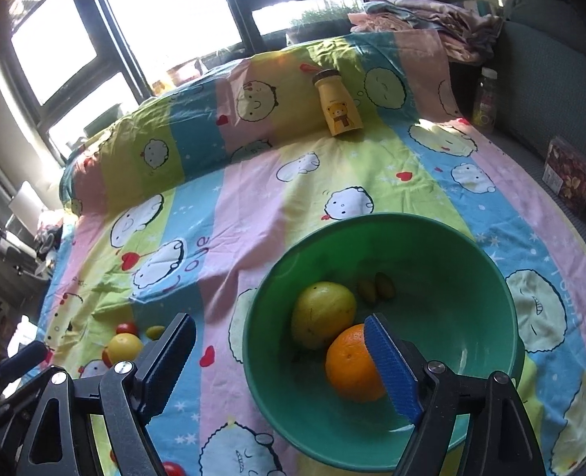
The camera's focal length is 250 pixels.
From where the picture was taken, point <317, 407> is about 18.1 cm away.
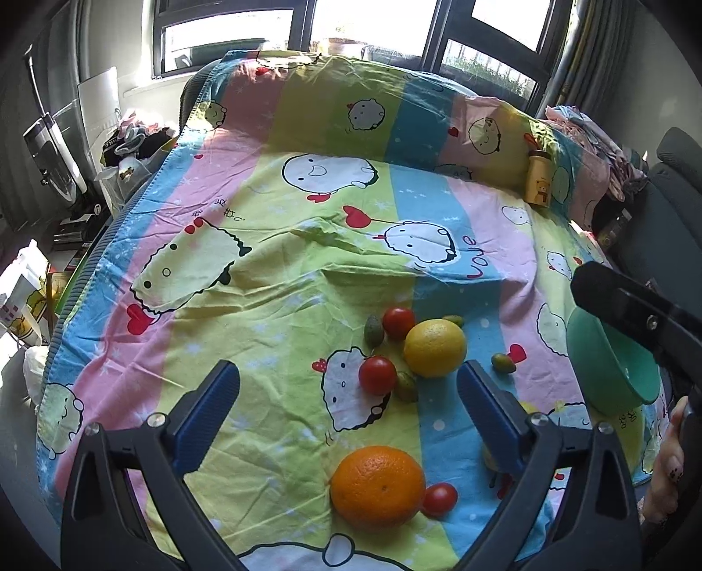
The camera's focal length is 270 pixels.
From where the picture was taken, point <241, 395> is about 19.1 cm away.
